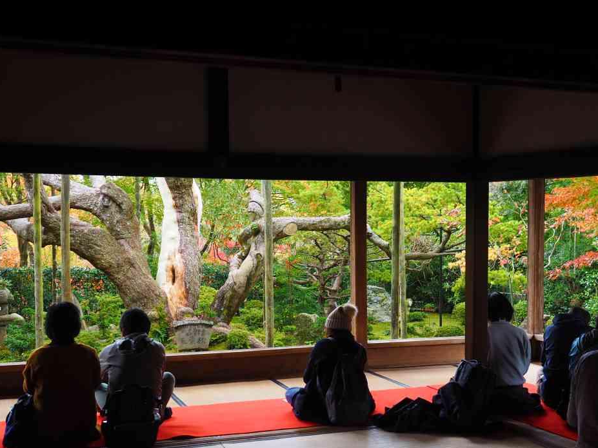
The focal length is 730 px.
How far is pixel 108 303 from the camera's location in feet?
36.5

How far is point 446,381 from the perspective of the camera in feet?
23.4

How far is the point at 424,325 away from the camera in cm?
1195

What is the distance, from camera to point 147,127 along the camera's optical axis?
6.06 metres

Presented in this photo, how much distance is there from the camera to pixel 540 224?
8091 mm

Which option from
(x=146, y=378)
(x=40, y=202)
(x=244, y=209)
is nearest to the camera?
(x=146, y=378)

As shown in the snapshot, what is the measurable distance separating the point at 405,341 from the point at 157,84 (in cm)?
381

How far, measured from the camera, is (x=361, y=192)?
751cm

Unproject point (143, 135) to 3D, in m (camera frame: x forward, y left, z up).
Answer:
(6.03, 1.28, 0.73)

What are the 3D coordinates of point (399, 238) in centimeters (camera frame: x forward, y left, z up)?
(1024, -143, -21)

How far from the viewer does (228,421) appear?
5468 mm

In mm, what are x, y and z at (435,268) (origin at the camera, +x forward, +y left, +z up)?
(11899, -2260, -736)

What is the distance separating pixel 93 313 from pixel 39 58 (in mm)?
6026

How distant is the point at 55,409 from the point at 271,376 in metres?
2.92

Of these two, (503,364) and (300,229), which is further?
(300,229)

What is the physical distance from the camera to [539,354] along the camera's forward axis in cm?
819

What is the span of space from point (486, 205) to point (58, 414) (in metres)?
4.28

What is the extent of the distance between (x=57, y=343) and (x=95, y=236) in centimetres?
608

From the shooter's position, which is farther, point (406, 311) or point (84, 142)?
point (406, 311)

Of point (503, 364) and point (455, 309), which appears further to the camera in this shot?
point (455, 309)

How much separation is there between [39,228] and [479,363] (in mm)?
5780

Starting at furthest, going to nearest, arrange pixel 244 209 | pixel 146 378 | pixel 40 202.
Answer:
pixel 244 209 > pixel 40 202 > pixel 146 378

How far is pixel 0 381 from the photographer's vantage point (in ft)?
21.4
